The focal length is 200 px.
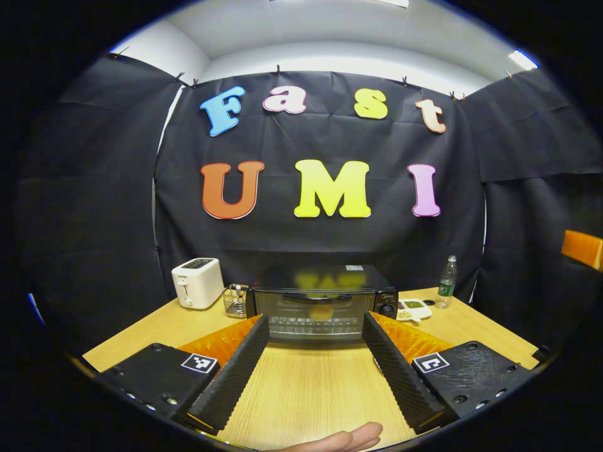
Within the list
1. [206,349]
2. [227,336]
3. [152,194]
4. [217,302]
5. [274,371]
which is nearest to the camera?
[206,349]

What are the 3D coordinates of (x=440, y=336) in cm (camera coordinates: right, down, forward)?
(35.1, 32.6, 34.7)

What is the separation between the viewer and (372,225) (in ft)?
2.64

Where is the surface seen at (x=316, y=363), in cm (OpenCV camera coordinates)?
(2.5, 33.3, 33.5)

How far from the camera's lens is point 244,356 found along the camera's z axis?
87 mm

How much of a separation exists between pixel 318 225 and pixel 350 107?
2.313 feet

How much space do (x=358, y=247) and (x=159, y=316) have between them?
808mm

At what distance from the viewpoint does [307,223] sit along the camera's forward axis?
822mm

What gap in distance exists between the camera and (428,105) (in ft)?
2.50

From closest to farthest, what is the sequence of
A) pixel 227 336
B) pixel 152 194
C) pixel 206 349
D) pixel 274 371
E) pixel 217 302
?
pixel 206 349 → pixel 227 336 → pixel 274 371 → pixel 217 302 → pixel 152 194

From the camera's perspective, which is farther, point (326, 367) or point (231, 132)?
point (231, 132)

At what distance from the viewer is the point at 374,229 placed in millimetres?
801

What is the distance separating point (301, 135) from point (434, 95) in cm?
87.8

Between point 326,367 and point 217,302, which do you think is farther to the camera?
point 217,302

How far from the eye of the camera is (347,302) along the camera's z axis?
1.182ft

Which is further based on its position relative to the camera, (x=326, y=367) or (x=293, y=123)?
(x=293, y=123)

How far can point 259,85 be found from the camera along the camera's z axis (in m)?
0.84

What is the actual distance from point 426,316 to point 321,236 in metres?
0.53

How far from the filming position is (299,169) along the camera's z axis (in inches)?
32.56

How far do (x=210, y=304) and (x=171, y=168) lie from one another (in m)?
0.73

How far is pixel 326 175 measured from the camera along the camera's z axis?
0.82 m

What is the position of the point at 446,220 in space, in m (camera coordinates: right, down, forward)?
(0.682, -0.033, 0.768)

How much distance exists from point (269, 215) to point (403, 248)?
1.989 ft
